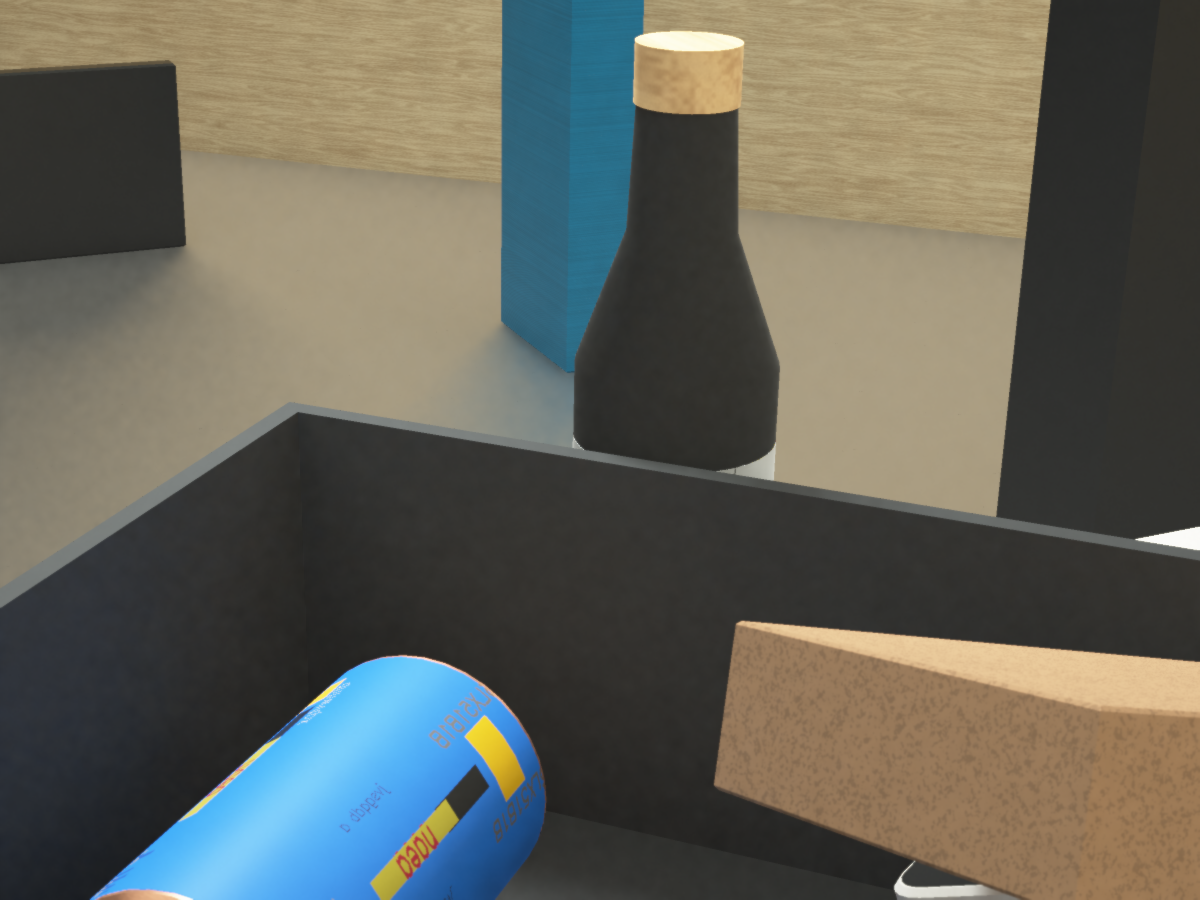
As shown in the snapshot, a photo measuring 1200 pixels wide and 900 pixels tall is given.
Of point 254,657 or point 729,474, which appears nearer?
point 729,474

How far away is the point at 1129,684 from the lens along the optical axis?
0.365 metres

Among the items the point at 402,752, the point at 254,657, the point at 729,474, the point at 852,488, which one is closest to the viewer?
the point at 402,752

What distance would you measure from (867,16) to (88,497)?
1.916 meters

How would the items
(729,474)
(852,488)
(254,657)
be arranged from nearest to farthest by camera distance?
1. (729,474)
2. (254,657)
3. (852,488)

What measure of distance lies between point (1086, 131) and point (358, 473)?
1.442 meters

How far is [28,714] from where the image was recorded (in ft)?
1.552

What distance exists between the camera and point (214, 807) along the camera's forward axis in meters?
0.422

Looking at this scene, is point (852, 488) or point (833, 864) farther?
point (852, 488)

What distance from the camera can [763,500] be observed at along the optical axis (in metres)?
0.533

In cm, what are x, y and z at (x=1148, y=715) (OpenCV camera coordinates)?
(8.9, 4.3, 31.7)

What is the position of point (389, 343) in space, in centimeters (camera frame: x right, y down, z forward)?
(-33.9, -17.1, 315.6)

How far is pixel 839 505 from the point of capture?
1.724ft

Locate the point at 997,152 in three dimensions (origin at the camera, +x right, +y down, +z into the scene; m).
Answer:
(0.767, -0.574, 3.781)

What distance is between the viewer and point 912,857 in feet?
1.126

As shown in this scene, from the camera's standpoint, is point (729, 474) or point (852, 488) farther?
point (852, 488)

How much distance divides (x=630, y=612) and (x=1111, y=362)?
4.672 feet

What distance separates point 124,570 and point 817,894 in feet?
0.703

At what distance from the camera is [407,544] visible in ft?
1.904

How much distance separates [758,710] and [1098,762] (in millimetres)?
87

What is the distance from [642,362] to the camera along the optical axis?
547 mm

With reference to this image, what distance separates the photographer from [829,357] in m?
3.138

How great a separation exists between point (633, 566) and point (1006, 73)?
3.344 m
